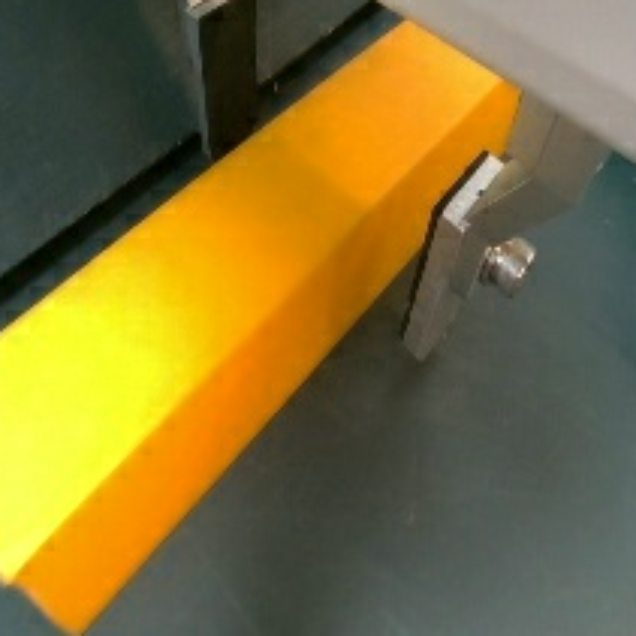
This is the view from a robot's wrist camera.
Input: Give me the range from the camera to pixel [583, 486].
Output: approximately 5 in
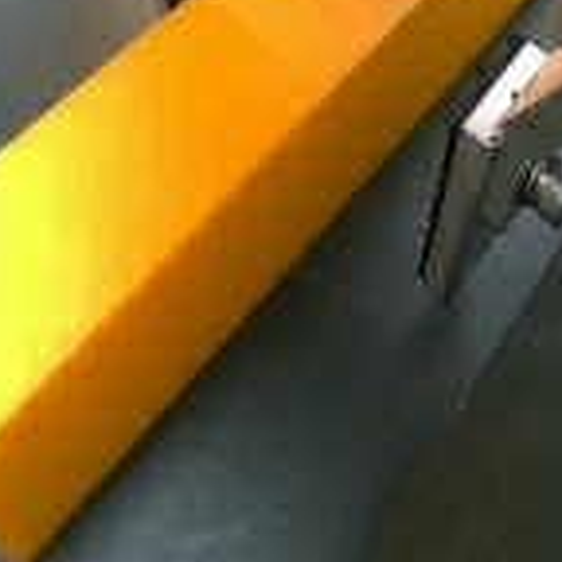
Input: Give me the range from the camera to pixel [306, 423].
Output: approximately 5 in
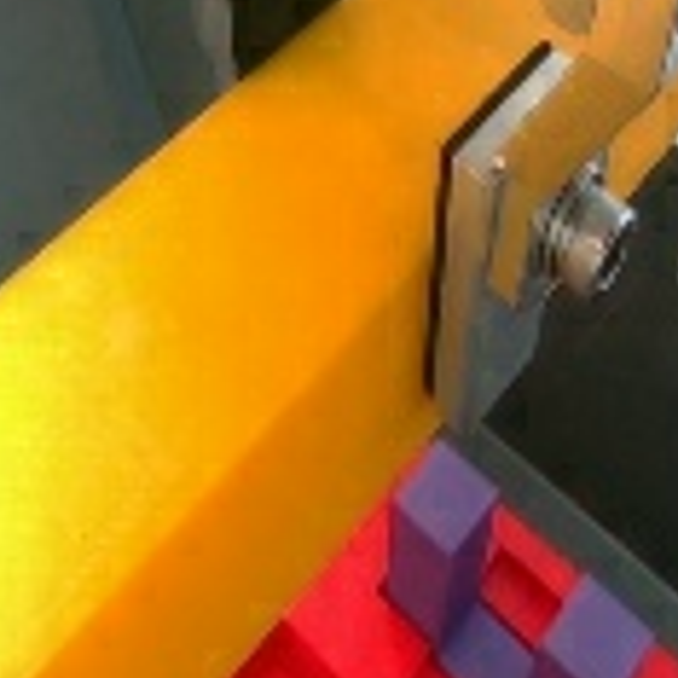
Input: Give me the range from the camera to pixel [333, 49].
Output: approximately 5 in
